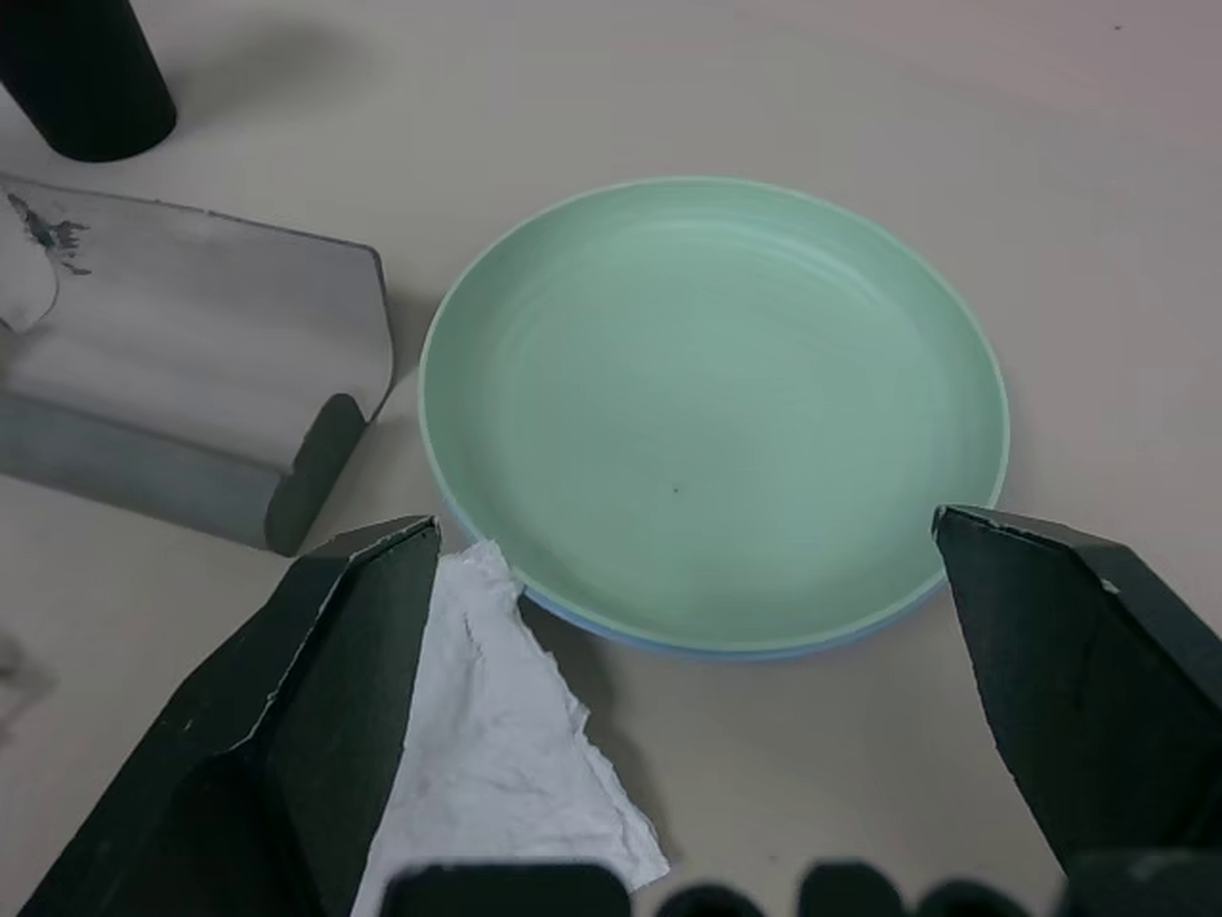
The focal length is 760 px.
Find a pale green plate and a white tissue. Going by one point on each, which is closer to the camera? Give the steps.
Pale green plate: at (707, 400), depth ≈ 26.7 cm
White tissue: at (503, 782), depth ≈ 19.3 cm
Compare the depths: 19.3 < 26.7
Answer: white tissue
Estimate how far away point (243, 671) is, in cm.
6.4
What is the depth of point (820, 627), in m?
0.207
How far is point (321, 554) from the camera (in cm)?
8.0
